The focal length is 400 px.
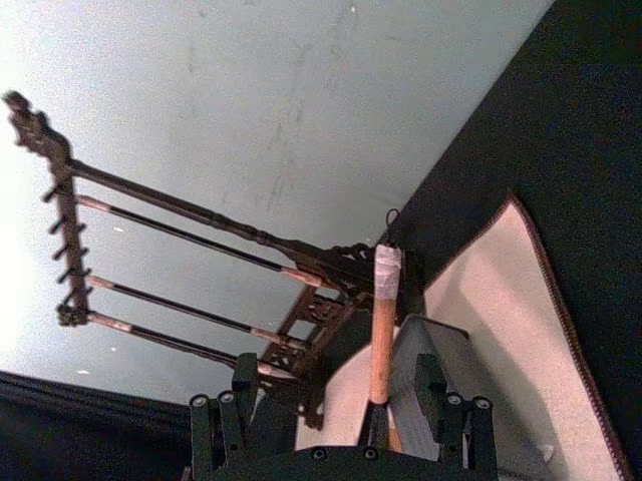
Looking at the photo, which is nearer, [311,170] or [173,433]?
[311,170]

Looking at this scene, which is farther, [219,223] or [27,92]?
[27,92]

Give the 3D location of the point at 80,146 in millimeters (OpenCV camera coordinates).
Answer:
(-302, -120, 497)

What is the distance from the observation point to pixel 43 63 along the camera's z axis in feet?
1.39

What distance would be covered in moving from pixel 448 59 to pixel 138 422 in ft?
3.65

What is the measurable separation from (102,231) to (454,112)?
1.740ft

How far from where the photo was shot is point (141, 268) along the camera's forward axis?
665 mm

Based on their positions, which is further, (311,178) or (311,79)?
(311,178)

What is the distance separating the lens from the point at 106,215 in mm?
582

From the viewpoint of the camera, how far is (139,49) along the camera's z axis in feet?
1.31

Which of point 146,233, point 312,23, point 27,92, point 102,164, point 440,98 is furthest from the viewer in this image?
point 146,233

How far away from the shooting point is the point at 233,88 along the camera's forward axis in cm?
42.2

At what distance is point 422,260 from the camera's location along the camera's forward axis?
40.3 cm

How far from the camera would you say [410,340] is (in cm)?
27.3

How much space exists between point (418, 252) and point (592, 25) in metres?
0.24

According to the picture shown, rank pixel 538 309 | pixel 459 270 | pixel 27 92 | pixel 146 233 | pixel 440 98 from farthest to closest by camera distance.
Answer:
pixel 146 233 → pixel 27 92 → pixel 440 98 → pixel 459 270 → pixel 538 309

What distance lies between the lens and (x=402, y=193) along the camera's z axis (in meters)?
0.50

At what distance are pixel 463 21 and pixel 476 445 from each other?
0.36m

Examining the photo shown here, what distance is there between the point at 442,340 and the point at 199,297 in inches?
21.19

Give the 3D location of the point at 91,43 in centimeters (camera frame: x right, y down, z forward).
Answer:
(-23.3, -20.3, 40.2)

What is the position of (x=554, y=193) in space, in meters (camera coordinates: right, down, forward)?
(0.156, -0.031, 0.259)

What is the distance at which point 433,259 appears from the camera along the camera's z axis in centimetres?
38.5

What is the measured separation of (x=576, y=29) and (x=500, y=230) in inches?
6.28
